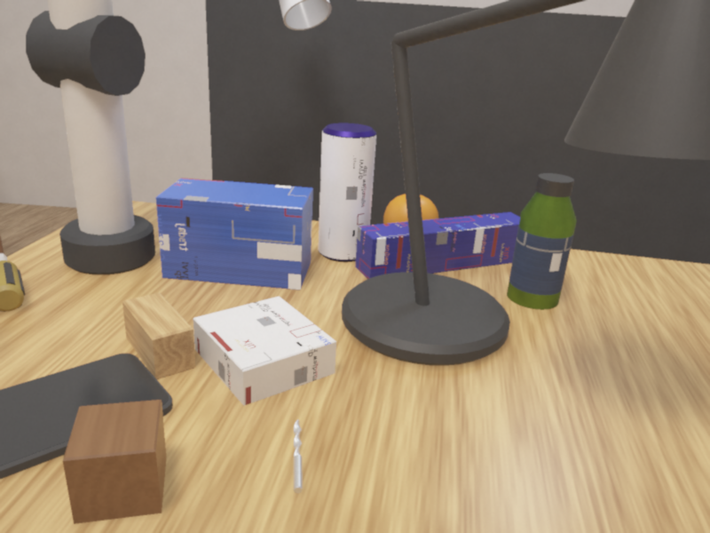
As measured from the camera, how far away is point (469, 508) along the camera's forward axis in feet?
1.061

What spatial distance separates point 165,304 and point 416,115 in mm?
675

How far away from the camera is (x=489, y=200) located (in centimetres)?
104.2

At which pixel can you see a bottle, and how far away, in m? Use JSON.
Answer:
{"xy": [543, 244], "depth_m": 0.522}

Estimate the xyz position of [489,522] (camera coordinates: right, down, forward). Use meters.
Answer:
(0.071, 0.135, 0.315)

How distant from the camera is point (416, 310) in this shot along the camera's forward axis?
492 mm

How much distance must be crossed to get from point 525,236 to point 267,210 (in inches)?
9.01

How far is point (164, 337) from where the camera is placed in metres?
0.404

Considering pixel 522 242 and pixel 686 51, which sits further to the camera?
pixel 522 242

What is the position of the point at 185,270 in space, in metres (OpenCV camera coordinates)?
(-0.157, 0.004, 0.555)

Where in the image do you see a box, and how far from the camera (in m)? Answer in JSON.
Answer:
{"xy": [235, 233], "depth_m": 0.537}

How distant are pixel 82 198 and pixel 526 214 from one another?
0.400m

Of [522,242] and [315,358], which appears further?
[522,242]

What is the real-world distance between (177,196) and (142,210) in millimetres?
222

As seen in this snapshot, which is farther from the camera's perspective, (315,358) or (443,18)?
(443,18)

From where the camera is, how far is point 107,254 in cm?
55.0

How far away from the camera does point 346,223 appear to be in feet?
1.965

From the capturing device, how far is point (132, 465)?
29.2 centimetres

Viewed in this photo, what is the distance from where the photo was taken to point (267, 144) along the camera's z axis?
1069 mm
